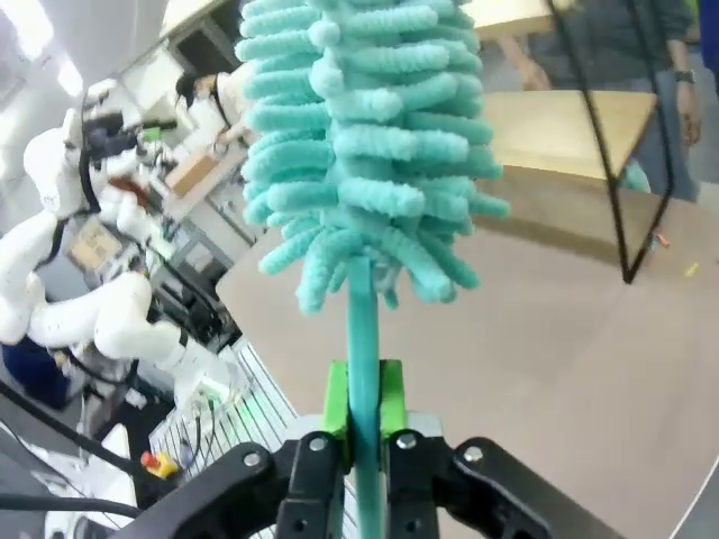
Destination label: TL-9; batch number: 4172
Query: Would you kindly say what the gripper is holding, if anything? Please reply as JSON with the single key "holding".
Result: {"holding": "teal fluffy duster"}
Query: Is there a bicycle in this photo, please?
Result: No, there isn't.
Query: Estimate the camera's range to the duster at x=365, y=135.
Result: ~91 mm
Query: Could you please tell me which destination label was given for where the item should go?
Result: The destination label is TL-9.
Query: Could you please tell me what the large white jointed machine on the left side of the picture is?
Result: It is a white robot arm.
